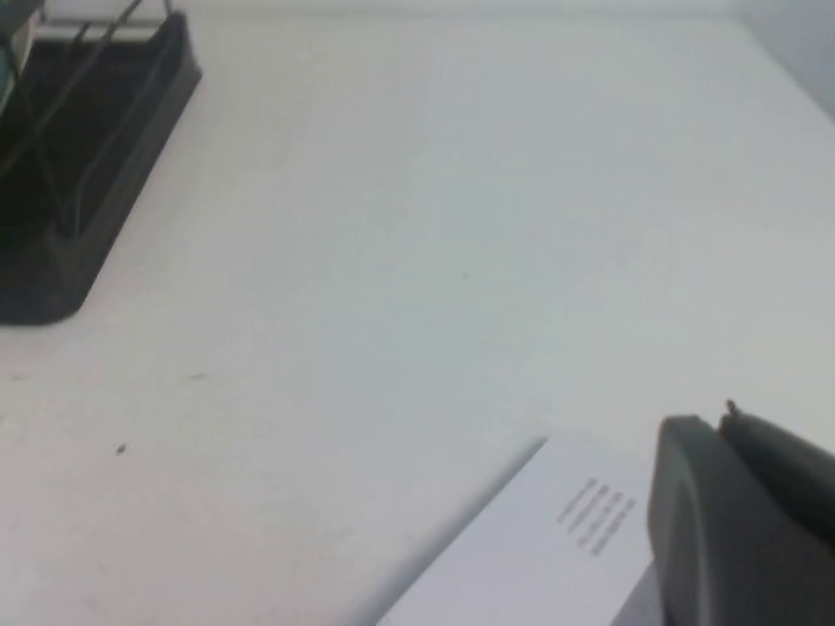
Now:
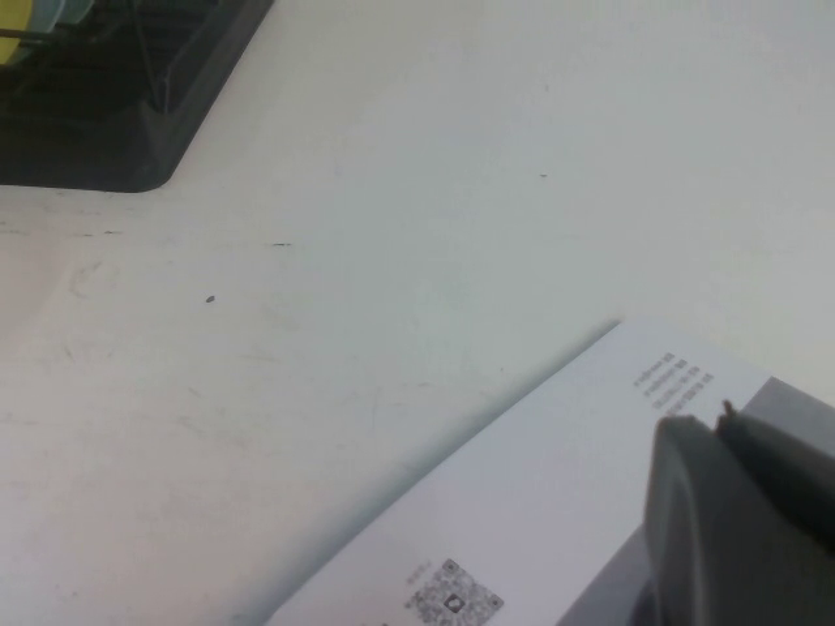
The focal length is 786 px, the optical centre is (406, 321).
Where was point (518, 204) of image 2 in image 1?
[440, 312]
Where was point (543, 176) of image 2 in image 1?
[464, 279]
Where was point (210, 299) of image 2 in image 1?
[121, 449]
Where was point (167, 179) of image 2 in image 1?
[77, 309]
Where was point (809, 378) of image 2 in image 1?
hidden
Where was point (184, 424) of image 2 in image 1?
[91, 604]
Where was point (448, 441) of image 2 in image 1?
[370, 600]
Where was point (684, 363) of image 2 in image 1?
[607, 488]
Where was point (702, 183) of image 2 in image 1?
[620, 276]
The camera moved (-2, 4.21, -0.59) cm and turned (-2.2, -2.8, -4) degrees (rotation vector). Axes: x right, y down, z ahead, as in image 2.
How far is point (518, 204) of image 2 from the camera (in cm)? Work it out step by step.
Same point in image 1: (440, 312)
Lens distortion: small
With the camera's turn undone = (440, 312) rotated by (2.2, 2.8, 4) degrees = (480, 285)
Disparity in y = 285 - 204 = 81 px
Pixels from centre = 285 - 321 = -36 px
Depth = (focal length × move down - pixels from centre × move ahead) / disparity = (786 × 4.21 - (-36) × (-0.59)) / 81 = (3309.06 - 21.24) / 81 = 3287.82 / 81 = 40.6 cm
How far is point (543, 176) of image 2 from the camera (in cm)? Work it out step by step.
Same point in image 1: (464, 279)
Lens distortion: small
With the camera's turn undone = (464, 279) rotated by (2.2, 2.8, 4) degrees = (507, 254)
Disparity in y = 254 - 176 = 78 px
Pixels from centre = 254 - 321 = -67 px
Depth = (focal length × move down - pixels from centre × move ahead) / disparity = (786 × 4.21 - (-67) × (-0.59)) / 78 = (3309.06 - 39.53) / 78 = 3269.53 / 78 = 41.9 cm
